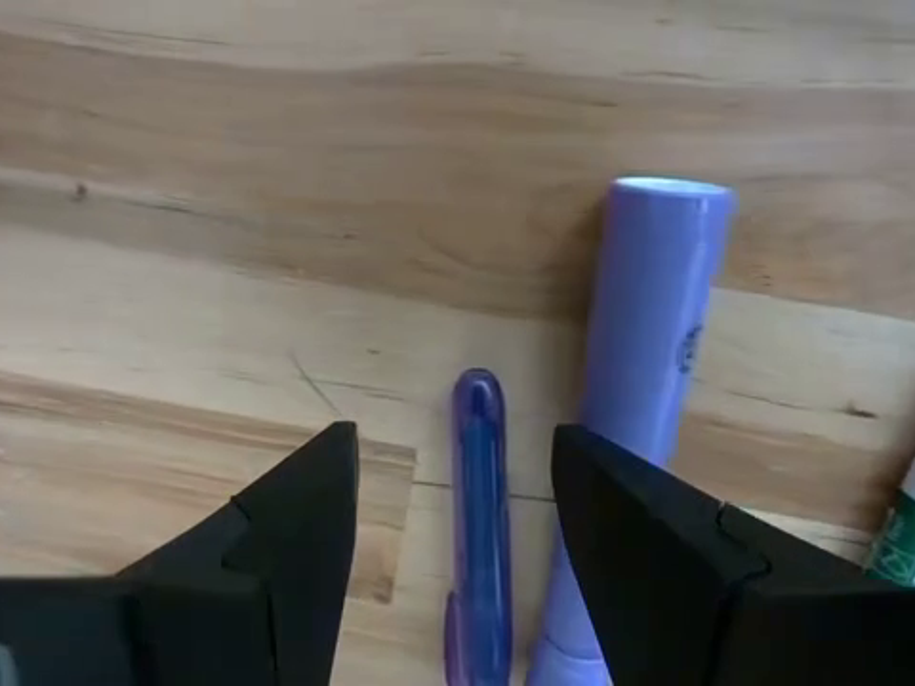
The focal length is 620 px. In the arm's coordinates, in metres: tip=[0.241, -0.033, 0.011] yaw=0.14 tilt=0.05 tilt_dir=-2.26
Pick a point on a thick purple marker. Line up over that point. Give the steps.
Thick purple marker: at (668, 212)
Going straight down, the gripper lands at: (463, 432)
Offset right in the image ≈ 0.028 m
Offset up in the image ≈ 0.043 m
Image right, in the arm's axes = (cos(yaw), sin(yaw)) = (cos(0.14), sin(0.14)) = (0.990, 0.140)
Image up, in the arm's axes = (-sin(yaw), cos(yaw)) = (-0.140, 0.990)
Move = offset right * image right + offset up * image up = 0.028 * (0.990, 0.140) + 0.043 * (-0.140, 0.990) = (0.022, 0.046) m
New position = tip + move = (0.241, -0.033) + (0.022, 0.046) = (0.263, 0.013) m
Length of the move = sqrt(0.022^2 + 0.046^2) = 0.051 m
Lined up before moving (within 0.02 m)? 0.051 >= 0.02, so no
